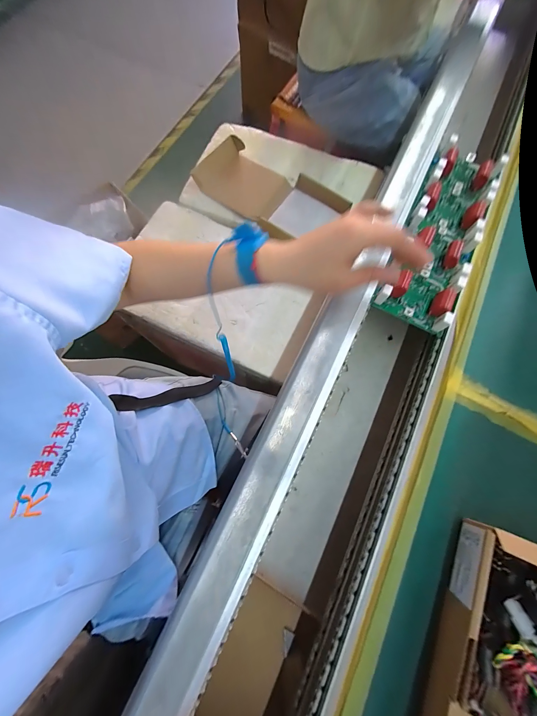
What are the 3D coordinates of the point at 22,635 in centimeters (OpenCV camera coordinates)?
(-16.4, 18.5, 17.9)

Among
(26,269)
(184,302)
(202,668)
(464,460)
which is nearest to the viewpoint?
(26,269)

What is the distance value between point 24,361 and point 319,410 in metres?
0.24

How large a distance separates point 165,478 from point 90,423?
0.656 feet

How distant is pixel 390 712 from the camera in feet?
0.74

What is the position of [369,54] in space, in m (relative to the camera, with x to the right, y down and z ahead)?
(0.244, -0.731, 0.648)

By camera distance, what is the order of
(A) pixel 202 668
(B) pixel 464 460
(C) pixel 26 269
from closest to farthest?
1. (C) pixel 26 269
2. (A) pixel 202 668
3. (B) pixel 464 460

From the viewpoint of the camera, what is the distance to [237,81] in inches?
59.77

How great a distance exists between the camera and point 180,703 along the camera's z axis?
214 millimetres

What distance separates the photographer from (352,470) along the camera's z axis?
376mm

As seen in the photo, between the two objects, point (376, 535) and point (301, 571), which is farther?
point (301, 571)

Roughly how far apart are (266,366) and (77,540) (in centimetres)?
37.4

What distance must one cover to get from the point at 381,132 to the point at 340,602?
0.98 meters

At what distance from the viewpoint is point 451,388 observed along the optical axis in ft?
0.94

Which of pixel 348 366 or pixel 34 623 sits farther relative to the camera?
pixel 348 366

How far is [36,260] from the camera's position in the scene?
0.20 meters

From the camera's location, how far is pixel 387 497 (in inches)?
10.77

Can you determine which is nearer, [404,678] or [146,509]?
[404,678]

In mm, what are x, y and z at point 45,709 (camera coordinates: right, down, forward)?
(-386, 610, 465)

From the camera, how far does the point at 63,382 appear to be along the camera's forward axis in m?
0.18

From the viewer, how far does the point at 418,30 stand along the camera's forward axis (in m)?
0.64

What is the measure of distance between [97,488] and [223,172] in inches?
28.76

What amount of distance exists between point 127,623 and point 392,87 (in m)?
1.17
